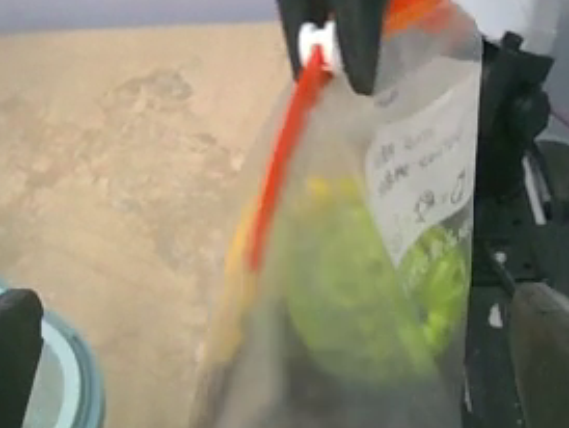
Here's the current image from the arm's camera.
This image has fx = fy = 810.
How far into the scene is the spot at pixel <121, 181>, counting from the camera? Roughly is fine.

67 cm

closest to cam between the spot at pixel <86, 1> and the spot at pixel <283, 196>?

the spot at pixel <283, 196>

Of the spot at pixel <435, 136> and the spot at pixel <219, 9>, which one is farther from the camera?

the spot at pixel <219, 9>

